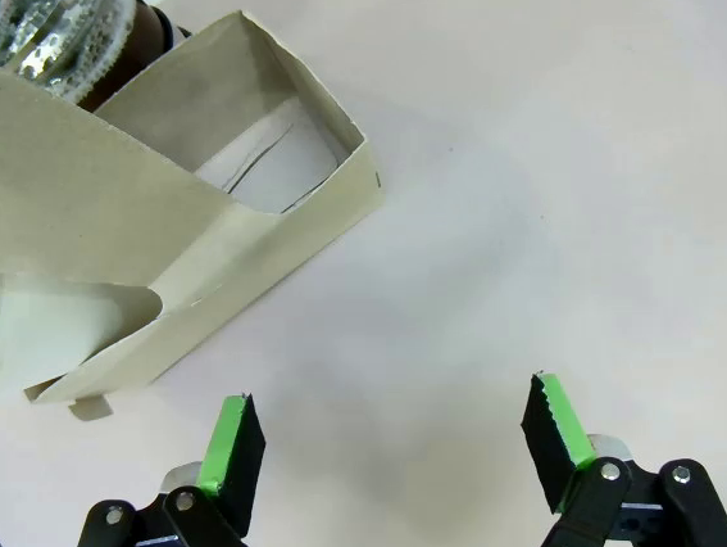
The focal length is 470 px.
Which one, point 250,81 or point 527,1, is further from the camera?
point 527,1

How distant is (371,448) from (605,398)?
0.128m

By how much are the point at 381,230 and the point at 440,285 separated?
0.137 ft

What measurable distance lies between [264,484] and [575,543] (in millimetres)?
208

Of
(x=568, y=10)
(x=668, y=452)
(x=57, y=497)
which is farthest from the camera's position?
(x=57, y=497)

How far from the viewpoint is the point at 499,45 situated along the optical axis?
24.1 cm

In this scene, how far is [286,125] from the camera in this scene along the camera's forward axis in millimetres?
254

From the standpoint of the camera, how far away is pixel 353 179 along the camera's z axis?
0.632ft

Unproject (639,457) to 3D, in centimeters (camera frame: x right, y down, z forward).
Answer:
(15.2, 10.1, 21.1)

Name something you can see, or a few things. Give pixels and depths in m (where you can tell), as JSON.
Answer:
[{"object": "carrier", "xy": [263, 244], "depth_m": 0.192}, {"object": "cup", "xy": [51, 326]}, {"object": "jug", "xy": [63, 32]}]

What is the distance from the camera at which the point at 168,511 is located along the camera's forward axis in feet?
0.272

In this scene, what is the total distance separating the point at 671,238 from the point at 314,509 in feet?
0.815

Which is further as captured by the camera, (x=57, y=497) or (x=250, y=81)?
(x=57, y=497)

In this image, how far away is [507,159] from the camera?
235 mm

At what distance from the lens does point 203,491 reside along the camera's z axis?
0.092 metres

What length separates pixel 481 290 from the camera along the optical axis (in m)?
0.232

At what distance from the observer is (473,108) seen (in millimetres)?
240

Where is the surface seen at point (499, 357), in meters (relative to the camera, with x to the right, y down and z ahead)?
(0.069, 0.043, 0.228)
